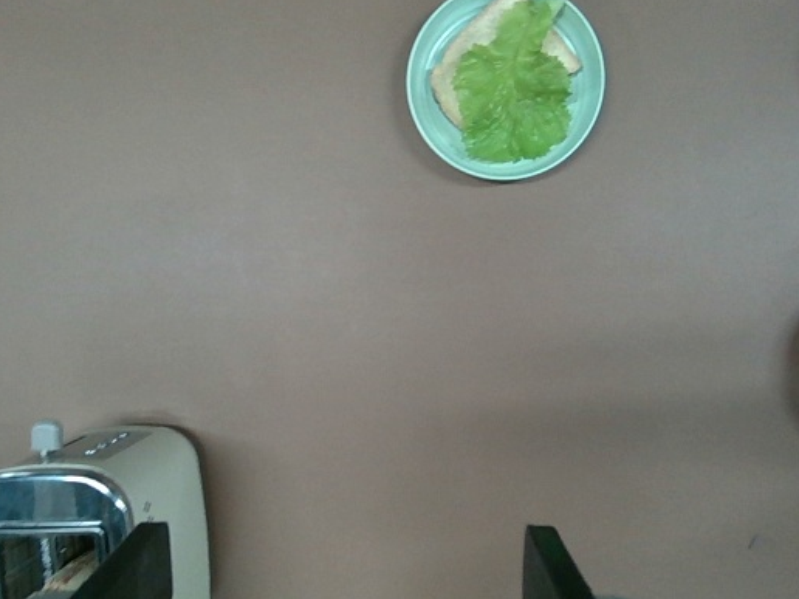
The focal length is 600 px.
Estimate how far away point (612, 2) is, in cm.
61.9
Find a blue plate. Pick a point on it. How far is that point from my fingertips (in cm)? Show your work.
Where the fingertips would meet: pixel (346, 561), depth ~ 16.4 cm
Blue plate: pixel (460, 10), depth ~ 61.5 cm
Ahead = object depth - fingertip depth = 61.5 - 16.4 = 45.1 cm
Right of the fingertips ~ 8.9 cm
Down from the fingertips ~ -39.8 cm
Distance = sqrt(ahead**2 + right**2 + down**2) = sqrt(45.1**2 + 8.9**2 + (-39.8)**2) = 60.8 cm
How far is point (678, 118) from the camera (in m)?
0.623
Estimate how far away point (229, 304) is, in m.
0.656
